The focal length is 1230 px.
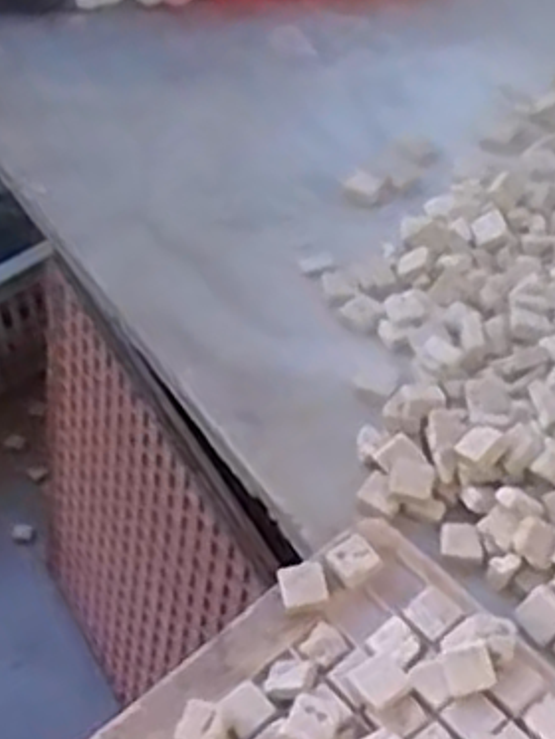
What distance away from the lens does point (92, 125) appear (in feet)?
2.04

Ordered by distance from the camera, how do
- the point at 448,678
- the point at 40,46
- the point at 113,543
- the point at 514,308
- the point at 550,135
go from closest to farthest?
the point at 448,678 → the point at 514,308 → the point at 550,135 → the point at 40,46 → the point at 113,543

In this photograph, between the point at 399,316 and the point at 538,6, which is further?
the point at 538,6

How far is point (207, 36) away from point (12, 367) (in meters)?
0.52

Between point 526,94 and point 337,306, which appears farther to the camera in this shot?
point 526,94

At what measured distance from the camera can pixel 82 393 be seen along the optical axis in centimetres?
82.4

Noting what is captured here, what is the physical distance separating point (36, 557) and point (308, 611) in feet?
2.13

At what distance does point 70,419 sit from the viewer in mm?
854

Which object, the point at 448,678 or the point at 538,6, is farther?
the point at 538,6

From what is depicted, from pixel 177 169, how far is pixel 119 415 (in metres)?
0.21

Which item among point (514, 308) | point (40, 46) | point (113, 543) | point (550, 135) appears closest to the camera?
point (514, 308)

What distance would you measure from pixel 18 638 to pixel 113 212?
51.9 centimetres

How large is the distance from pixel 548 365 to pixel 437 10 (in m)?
0.27

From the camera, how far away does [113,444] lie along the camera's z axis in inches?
31.35

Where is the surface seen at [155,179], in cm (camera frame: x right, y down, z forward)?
(-6.0, -9.4, 60.2)

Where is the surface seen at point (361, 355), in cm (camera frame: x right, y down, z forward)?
(3.6, -0.6, 51.9)

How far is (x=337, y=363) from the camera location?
516 millimetres

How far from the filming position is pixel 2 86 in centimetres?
64.1

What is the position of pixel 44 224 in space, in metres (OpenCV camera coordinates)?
(-0.112, -0.070, 0.590)

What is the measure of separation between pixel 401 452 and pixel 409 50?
27.5cm

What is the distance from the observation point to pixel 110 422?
31.14 inches

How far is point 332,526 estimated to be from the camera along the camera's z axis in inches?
18.34

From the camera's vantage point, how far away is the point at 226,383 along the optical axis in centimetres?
51.1
